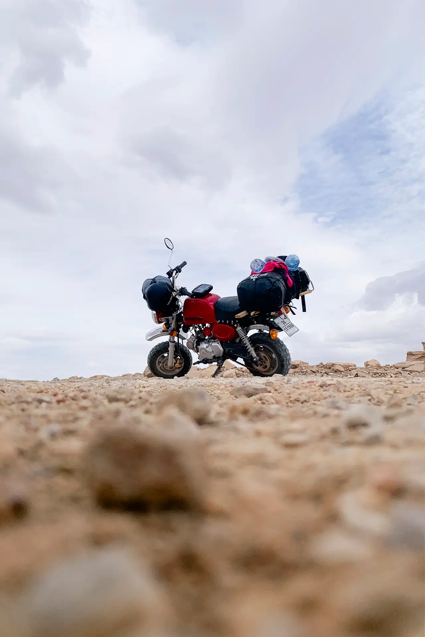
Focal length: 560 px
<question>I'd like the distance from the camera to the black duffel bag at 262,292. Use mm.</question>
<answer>4569 millimetres.</answer>
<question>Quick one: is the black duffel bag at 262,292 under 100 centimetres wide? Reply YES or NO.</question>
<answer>YES.</answer>
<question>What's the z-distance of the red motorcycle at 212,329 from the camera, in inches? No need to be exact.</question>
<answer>196 inches.</answer>
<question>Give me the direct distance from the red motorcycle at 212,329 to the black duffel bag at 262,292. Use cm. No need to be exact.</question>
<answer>66 centimetres.</answer>
